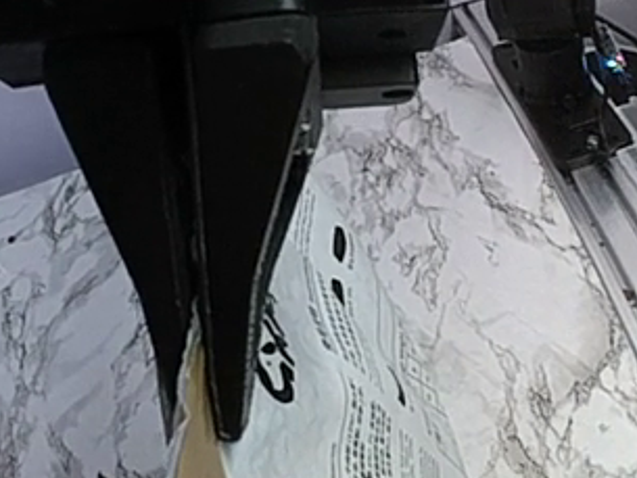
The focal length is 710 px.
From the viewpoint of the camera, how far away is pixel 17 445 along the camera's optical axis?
0.524m

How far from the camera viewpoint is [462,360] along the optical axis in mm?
464

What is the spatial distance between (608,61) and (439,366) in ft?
1.117

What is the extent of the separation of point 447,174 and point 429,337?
0.165m

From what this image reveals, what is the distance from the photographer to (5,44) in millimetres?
113

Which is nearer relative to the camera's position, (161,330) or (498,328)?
(161,330)

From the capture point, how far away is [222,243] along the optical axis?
12.0 centimetres

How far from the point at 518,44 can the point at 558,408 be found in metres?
0.292

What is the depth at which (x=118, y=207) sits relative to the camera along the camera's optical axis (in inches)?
4.68

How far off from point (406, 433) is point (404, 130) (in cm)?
44.9

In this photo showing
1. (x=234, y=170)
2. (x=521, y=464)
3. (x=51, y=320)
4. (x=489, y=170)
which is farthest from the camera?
(x=51, y=320)

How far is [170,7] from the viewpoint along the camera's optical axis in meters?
0.112

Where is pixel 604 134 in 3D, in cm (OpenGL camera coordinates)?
(23.9, 8.0, -55.1)

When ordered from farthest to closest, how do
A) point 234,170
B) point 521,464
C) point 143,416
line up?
1. point 143,416
2. point 521,464
3. point 234,170

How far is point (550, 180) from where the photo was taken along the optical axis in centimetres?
55.1

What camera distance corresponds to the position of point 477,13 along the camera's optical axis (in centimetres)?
76.2

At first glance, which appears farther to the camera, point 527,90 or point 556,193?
point 527,90

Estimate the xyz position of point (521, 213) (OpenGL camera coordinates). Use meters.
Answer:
(0.158, 0.017, -0.535)

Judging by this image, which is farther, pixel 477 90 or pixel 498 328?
pixel 477 90

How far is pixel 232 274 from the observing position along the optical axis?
0.400 ft

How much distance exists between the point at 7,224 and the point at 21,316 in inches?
6.77

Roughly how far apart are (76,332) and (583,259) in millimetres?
424

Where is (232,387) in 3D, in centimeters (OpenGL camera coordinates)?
(-1.6, -2.8, -13.0)
